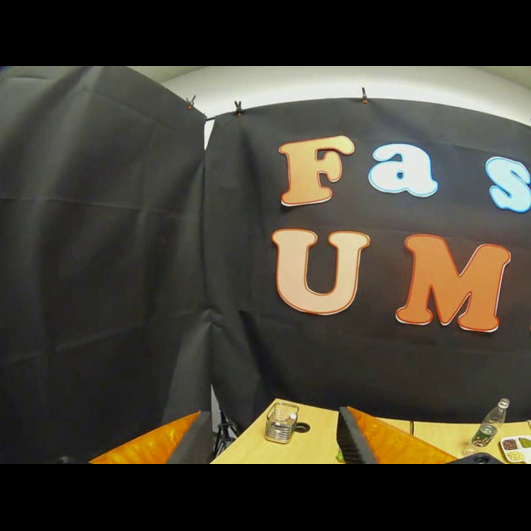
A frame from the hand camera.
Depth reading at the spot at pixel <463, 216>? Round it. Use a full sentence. Relative to the camera, the spot at pixel <463, 216> sits at a depth of 68 cm.
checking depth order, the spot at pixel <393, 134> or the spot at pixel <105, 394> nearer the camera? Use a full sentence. Looking at the spot at pixel <393, 134> and the spot at pixel <105, 394>, the camera sits closer to the spot at pixel <105, 394>.
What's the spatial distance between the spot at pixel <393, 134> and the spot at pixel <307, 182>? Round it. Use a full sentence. The Euclidean distance from the spot at pixel <393, 134> to the spot at pixel <307, 182> measures 41 cm.
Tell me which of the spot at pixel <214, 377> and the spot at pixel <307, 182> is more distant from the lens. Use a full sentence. Of the spot at pixel <214, 377> and the spot at pixel <307, 182>, the one farther from the camera is the spot at pixel <214, 377>.
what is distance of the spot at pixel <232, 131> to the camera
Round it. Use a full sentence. In camera coordinates, the spot at pixel <232, 131> has a depth of 113 cm.
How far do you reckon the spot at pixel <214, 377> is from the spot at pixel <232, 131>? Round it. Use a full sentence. The spot at pixel <214, 377> and the spot at pixel <232, 131> are 133 cm apart.
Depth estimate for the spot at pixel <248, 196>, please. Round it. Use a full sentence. The spot at pixel <248, 196> appears at a camera distance of 108 cm.
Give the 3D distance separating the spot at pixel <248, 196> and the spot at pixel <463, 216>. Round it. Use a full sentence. The distance from the spot at pixel <248, 196> to the spot at pixel <463, 216> is 83 cm.
